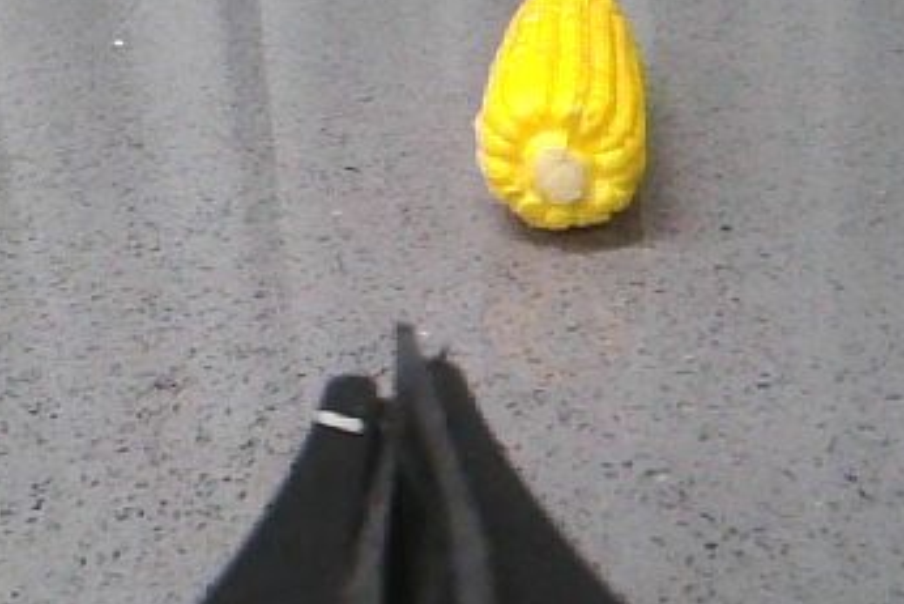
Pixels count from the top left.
(1) distance left right from fingers to the corn seen at (560, 121)? A rough figure will do.
Solution: right: 47 mm
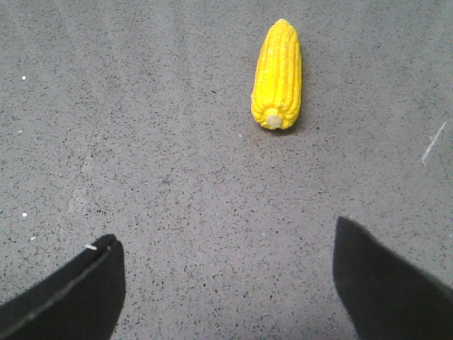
(2) distance left right from fingers to the corn seen at (277, 88)? A rough figure will do.
Solution: right: 48 mm
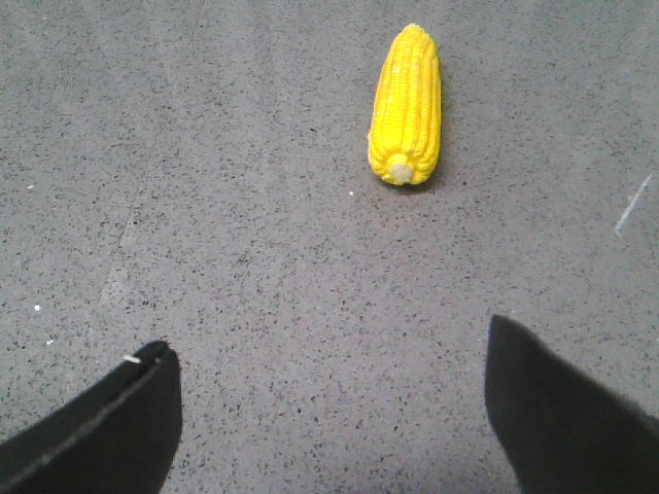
(3) distance left right from fingers to the corn seen at (404, 136)? A rough figure will do.
Solution: right: 47 mm
